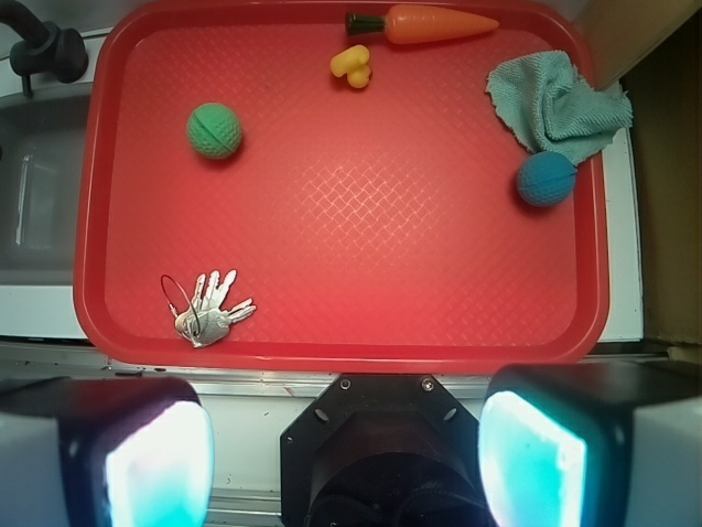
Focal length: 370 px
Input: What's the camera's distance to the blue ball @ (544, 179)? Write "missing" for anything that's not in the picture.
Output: Around 254 millimetres
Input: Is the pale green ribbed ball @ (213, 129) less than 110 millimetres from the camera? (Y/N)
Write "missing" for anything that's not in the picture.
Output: N
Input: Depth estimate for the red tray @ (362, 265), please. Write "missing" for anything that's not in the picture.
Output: Around 284 millimetres
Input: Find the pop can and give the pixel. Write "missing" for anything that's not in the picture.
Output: missing
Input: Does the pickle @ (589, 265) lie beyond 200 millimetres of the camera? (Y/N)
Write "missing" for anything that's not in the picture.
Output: missing
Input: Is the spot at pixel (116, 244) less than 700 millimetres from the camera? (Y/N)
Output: Y
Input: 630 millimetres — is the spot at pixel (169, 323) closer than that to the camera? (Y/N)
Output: Y
